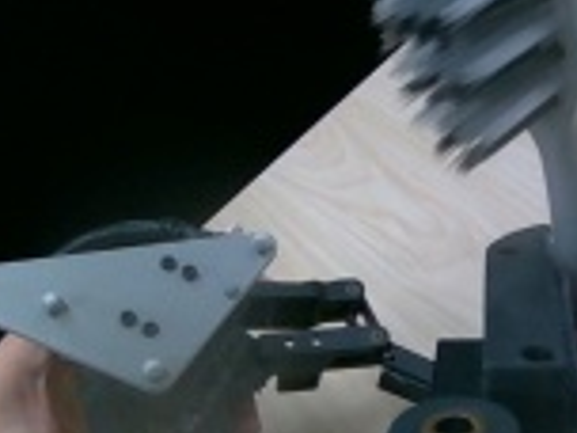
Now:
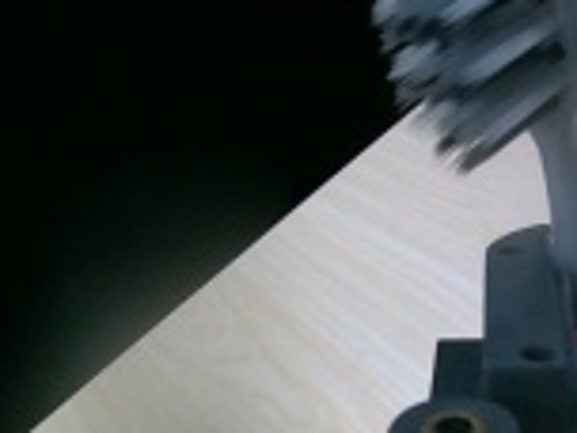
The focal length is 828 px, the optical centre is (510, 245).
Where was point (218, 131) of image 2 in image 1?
[337, 1]
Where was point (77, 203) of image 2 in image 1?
[204, 79]
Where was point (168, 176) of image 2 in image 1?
[291, 50]
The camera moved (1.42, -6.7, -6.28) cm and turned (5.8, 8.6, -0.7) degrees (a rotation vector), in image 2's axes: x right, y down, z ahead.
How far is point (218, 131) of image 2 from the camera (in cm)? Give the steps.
Same point in image 1: (337, 1)
Lens distortion: small
Without the rotation = (337, 1) rotated by (-5.8, -8.6, 0.7) degrees = (211, 79)
Parallax in y = 79 - 131 = -52 px
Pixels from centre = 79 - 245 = -166 px
Depth = (focal length * move down - pixels from centre * move ahead) / parallax = (828 * (-6.7) - (-166) * (-6.28)) / (-52) = (-5547.6 - 1042.48) / (-52) = -6590.08 / (-52) = 126.7 cm
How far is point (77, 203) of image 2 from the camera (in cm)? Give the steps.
Same point in image 1: (204, 79)
Lens distortion: small
Without the rotation = (204, 79) rotated by (-5.8, -8.6, 0.7) degrees = (61, 152)
Parallax in y = 152 - 203 = -51 px
Pixels from centre = 152 - 245 = -93 px
Depth = (focal length * move down - pixels from centre * move ahead) / parallax = (828 * (-6.7) - (-93) * (-6.28)) / (-51) = (-5547.6 - 584.04) / (-51) = -6131.64 / (-51) = 120.2 cm
